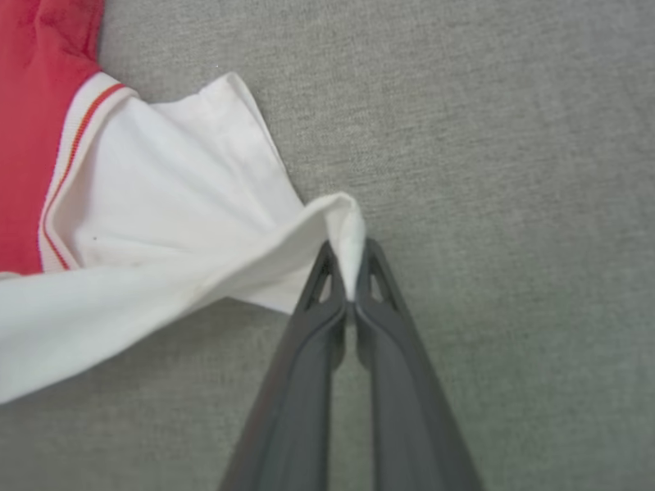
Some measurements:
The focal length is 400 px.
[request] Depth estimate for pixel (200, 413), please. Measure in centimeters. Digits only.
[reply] 13.2
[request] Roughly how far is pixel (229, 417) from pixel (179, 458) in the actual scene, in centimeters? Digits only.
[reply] 2.1
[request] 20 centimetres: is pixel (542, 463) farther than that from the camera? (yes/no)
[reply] No
